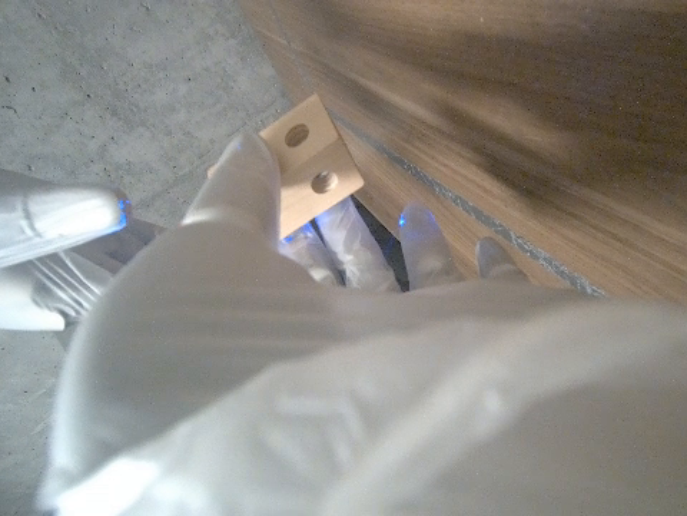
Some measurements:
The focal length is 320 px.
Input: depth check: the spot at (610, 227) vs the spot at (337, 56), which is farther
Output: Farther: the spot at (337, 56)
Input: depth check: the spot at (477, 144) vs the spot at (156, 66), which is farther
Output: Farther: the spot at (156, 66)
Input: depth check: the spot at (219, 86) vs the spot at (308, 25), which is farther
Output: Farther: the spot at (219, 86)
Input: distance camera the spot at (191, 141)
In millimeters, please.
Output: Depth: 709 mm.
